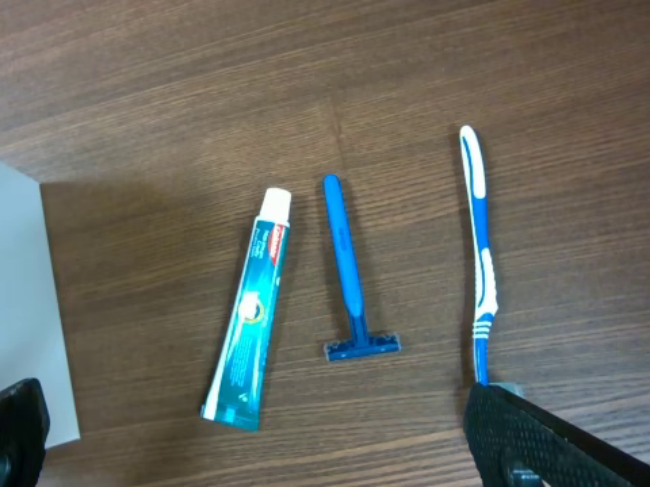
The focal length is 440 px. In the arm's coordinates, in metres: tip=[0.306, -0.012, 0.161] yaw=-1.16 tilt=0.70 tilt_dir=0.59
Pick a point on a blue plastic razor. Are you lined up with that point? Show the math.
Blue plastic razor: at (366, 345)
Spot straight below the gripper: (310, 375)
Gap right in the picture ~ 0.032 m
Gap up in the picture ~ 0.016 m
Picture right, in the arm's axes = (cos(yaw), sin(yaw)) = (cos(-1.16), sin(-1.16)) = (0.399, -0.917)
Picture up, in the arm's axes = (-sin(yaw), cos(yaw)) = (0.917, 0.399)
Move = gap right * picture right + gap up * picture up = 0.032 * (0.399, -0.917) + 0.016 * (0.917, 0.399) = (0.027, -0.023) m
New position = tip + move = (0.306, -0.012) + (0.027, -0.023) = (0.333, -0.035) m
Length of the move = sqrt(0.027**2 + (-0.023)**2) = 0.035 m
Lined up (within 0.02 m)? 0.035 >= 0.02, so no
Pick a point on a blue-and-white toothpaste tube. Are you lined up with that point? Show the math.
Blue-and-white toothpaste tube: at (233, 401)
Spot straight below the gripper: (310, 375)
Gap right in the picture ~ -0.045 m
Gap up in the picture ~ -0.015 m
Picture right, in the arm's axes = (cos(yaw), sin(yaw)) = (cos(-1.16), sin(-1.16)) = (0.399, -0.917)
Picture up, in the arm's axes = (-sin(yaw), cos(yaw)) = (0.917, 0.399)
Move = gap right * picture right + gap up * picture up = -0.045 * (0.399, -0.917) + (-0.015) * (0.917, 0.399) = (-0.032, 0.035) m
New position = tip + move = (0.306, -0.012) + (-0.032, 0.035) = (0.274, 0.023) m
Length of the move = sqrt((-0.032)**2 + 0.035**2) = 0.047 m
Lined up (within 0.02 m)? 0.047 >= 0.02, so no
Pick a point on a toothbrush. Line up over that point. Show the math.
Toothbrush: at (470, 150)
Spot straight below the gripper: (310, 375)
Gap right in the picture ~ 0.101 m
Gap up in the picture ~ 0.132 m
Picture right, in the arm's axes = (cos(yaw), sin(yaw)) = (cos(-1.16), sin(-1.16)) = (0.399, -0.917)
Picture up, in the arm's axes = (-sin(yaw), cos(yaw)) = (0.917, 0.399)
Move = gap right * picture right + gap up * picture up = 0.101 * (0.399, -0.917) + 0.132 * (0.917, 0.399) = (0.161, -0.040) m
New position = tip + move = (0.306, -0.012) + (0.161, -0.040) = (0.467, -0.052) m
Length of the move = sqrt(0.161**2 + (-0.040)**2) = 0.166 m
Lined up to begin with (within 0.02 m)? 0.166 >= 0.02, so no
